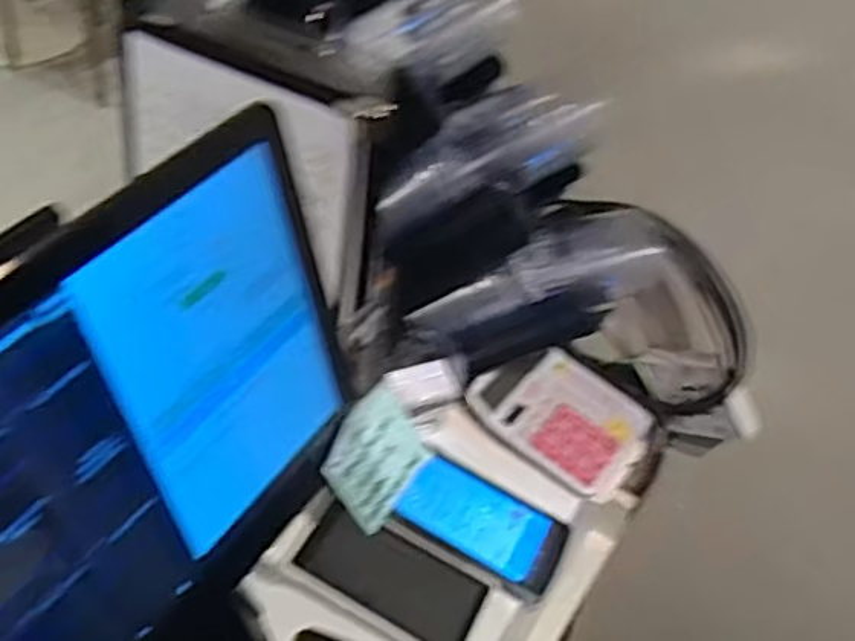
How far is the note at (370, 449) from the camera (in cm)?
58.9
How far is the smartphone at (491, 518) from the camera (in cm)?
73.3
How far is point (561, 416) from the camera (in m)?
0.817
